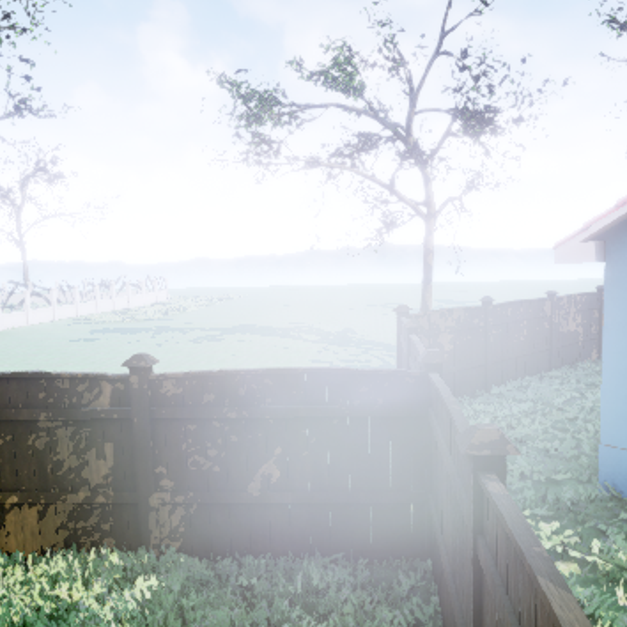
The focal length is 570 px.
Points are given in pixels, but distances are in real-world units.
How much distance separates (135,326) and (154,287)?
25751 mm

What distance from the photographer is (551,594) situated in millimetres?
1953

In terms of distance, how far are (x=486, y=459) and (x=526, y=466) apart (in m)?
6.69

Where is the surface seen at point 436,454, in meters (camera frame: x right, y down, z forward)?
(1.28, 1.47, 5.77)

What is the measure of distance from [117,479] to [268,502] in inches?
72.1

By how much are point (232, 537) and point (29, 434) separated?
272 cm

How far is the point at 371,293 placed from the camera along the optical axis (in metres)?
68.9

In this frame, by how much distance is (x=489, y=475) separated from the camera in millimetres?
3197

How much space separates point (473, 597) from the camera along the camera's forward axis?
334 cm

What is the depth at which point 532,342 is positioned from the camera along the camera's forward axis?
16270 mm

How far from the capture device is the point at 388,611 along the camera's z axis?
5615 millimetres

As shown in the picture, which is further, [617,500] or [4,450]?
[617,500]

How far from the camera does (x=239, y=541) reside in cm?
674

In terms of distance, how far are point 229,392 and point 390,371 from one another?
188 centimetres

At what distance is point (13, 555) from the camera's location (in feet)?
22.7

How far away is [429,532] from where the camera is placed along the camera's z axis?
641cm

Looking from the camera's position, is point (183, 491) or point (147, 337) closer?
point (183, 491)

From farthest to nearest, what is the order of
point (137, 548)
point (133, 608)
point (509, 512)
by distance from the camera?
point (137, 548) > point (133, 608) > point (509, 512)

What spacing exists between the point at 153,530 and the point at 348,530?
231cm

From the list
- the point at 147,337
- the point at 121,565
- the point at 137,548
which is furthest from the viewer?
the point at 147,337

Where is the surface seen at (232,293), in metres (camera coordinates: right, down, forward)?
(-10.90, -2.58, 78.25)

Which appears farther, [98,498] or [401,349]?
[401,349]

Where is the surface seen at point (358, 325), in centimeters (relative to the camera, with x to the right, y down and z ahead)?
(278, 78, 3424)
